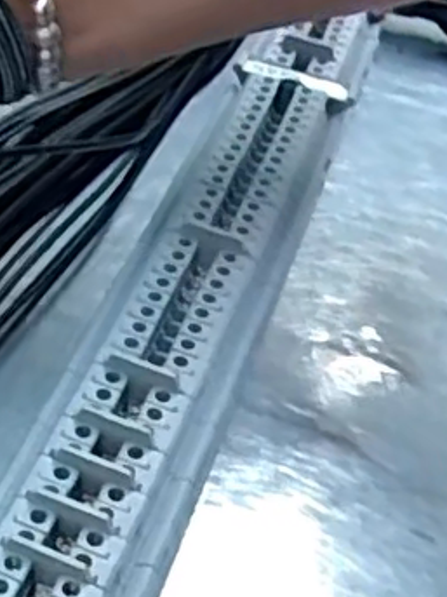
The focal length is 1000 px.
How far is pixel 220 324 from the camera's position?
0.882 ft

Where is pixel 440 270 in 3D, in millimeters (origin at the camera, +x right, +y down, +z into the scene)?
(79, -10, 382)

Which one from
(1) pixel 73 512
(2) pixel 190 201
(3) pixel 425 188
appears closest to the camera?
(1) pixel 73 512

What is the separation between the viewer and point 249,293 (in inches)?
11.17

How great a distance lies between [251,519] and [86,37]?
13.9 cm

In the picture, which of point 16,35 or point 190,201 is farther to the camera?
point 190,201

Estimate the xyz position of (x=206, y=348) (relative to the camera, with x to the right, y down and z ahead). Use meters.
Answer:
(-0.005, 0.013, 0.262)

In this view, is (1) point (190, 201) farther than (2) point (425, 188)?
No

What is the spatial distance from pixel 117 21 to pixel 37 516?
116 millimetres

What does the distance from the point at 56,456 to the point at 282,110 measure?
178mm

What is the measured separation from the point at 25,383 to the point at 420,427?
0.12 metres

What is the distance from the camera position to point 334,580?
0.911ft

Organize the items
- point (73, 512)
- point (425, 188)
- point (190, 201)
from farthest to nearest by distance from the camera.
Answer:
point (425, 188) → point (190, 201) → point (73, 512)

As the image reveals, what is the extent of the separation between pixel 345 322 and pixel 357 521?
7.8cm

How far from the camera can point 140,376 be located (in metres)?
0.25

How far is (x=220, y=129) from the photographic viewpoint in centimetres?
33.2

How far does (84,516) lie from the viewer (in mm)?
216

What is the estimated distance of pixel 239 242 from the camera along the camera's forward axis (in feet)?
0.96

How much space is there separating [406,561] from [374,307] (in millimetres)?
99

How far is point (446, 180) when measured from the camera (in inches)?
16.81

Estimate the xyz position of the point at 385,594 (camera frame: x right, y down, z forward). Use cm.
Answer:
(4.3, 8.0, 27.8)

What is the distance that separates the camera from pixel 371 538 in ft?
0.95
